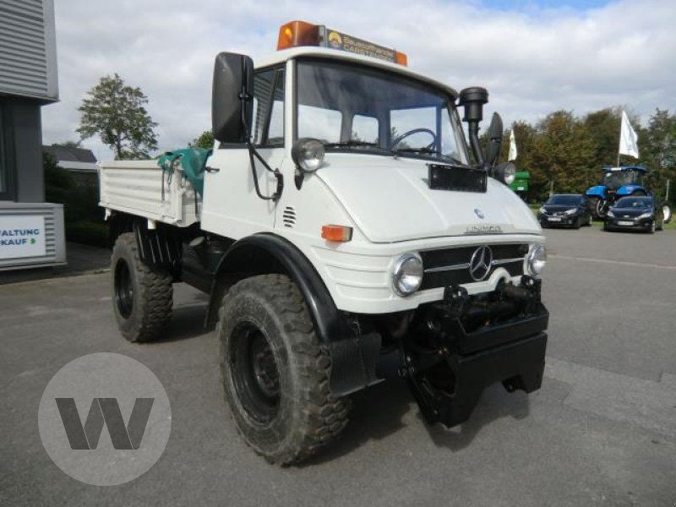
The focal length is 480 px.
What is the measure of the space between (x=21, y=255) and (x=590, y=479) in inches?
339

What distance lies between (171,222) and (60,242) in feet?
18.7

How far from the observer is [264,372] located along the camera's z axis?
3.00 metres

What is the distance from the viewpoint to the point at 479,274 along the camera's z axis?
2.92 m

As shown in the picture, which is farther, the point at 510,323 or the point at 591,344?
the point at 591,344

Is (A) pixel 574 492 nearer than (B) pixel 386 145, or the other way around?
(A) pixel 574 492

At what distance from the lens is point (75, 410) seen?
339cm

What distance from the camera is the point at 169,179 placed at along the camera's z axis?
13.4 feet

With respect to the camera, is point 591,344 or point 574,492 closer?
point 574,492

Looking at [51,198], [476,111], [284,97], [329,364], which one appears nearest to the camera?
[329,364]

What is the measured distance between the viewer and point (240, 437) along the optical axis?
3.02 meters

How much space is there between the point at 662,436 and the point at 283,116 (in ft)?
10.8

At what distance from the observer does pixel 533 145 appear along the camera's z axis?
123 ft

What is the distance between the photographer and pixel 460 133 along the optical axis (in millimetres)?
3838

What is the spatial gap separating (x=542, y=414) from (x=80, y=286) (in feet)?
23.2

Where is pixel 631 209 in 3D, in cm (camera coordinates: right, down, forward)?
(1194, -180, 1952)

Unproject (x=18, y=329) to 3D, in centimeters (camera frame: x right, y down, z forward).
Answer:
(-360, 85, 541)

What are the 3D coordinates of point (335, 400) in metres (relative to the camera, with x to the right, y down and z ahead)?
(-0.02, 0.77, 2.51)

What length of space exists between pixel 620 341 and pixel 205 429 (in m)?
4.44

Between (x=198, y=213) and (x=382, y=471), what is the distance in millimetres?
2516

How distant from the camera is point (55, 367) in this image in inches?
167

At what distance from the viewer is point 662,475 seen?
9.11 ft

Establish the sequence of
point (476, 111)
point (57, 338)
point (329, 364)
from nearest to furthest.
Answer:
point (329, 364) < point (476, 111) < point (57, 338)
